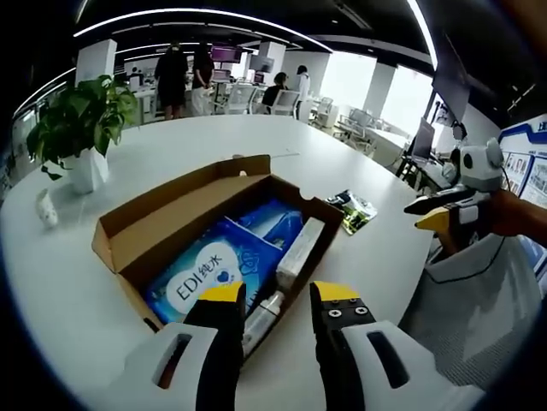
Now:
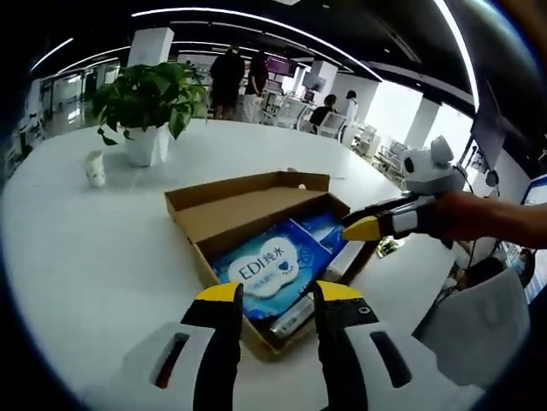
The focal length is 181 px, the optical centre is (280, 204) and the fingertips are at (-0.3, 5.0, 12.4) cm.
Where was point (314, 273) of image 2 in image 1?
[261, 279]
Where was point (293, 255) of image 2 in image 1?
[233, 261]
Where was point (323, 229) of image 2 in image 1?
[268, 220]
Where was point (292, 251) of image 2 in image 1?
[232, 256]
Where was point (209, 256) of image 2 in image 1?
[143, 280]
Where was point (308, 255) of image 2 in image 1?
[251, 258]
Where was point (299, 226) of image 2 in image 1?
[236, 223]
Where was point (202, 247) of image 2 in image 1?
[127, 275]
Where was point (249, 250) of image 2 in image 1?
[183, 265]
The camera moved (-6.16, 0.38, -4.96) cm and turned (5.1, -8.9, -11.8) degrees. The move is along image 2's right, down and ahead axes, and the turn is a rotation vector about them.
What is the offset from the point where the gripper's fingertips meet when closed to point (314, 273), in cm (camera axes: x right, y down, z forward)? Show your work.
Same point in image 1: (261, 279)
Lens distortion: too large to triangulate
Depth by eye ≈ 25.2 cm
Right of the camera ≈ 5.1 cm
Down from the camera ≈ 10.3 cm
Offset = (right, down, depth) - fingertips = (5.1, 10.3, 25.2) - (-0.3, 5.0, 12.4) = (5.4, 5.3, 12.8) cm
Is that point where the fingertips would close? no
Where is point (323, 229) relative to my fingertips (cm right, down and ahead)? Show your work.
Same point in image 1: (268, 220)
Lens distortion: small
With the camera's turn undone = (268, 220) rotated by (-5.1, 8.9, 11.8) degrees = (291, 236)
Disparity in x = 291 - 323 = -32 px
Pixels from centre = 291 - 280 = 11 px
Depth = (focal length · move right - pixels from centre · move ahead) / disparity = (181 · (-6.16) - 11 · (-4.96)) / (-32) = (-1114.96 - (-54.56)) / (-32) = -1060.4 / (-32) = 33.1 cm
Right of the camera ≈ 8.2 cm
Down from the camera ≈ 4.6 cm
Offset = (right, down, depth) - fingertips = (8.2, 4.6, 33.1) - (-0.3, 5.0, 12.4) = (8.5, -0.4, 20.7) cm
Is that point where the fingertips would close? no
